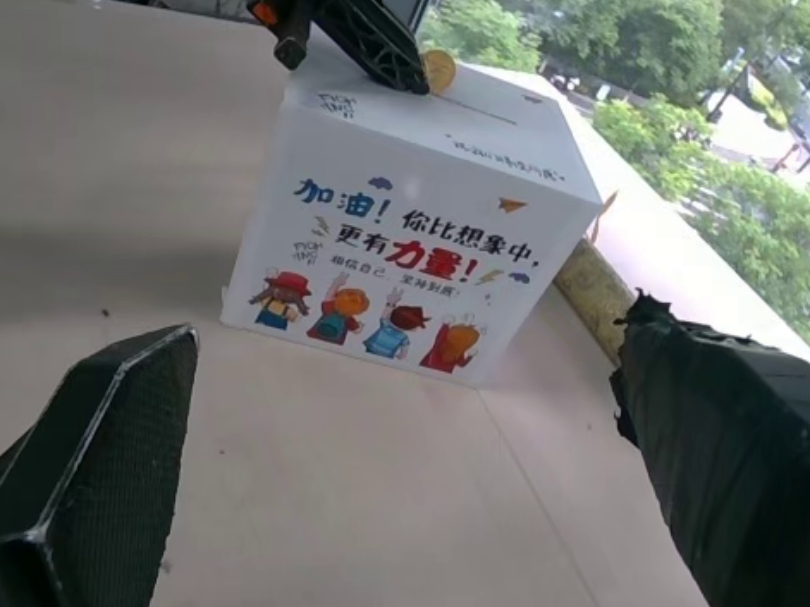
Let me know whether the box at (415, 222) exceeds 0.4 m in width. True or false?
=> False
